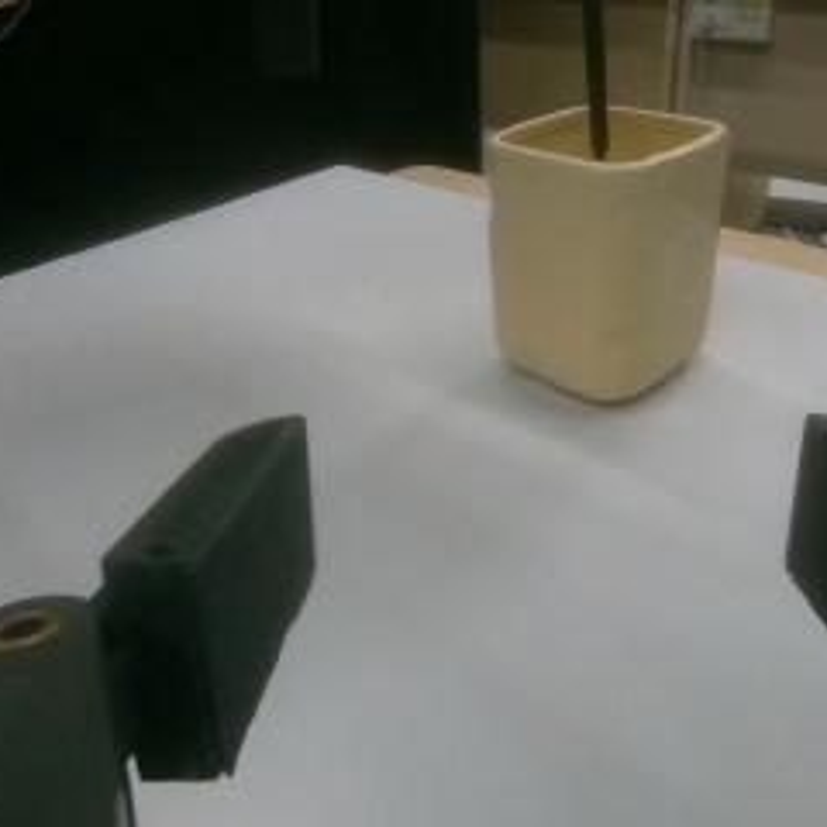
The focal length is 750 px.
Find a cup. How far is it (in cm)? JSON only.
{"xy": [604, 225], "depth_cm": 28.7}
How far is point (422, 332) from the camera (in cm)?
40.8
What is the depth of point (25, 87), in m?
0.731
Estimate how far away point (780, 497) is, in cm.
28.0
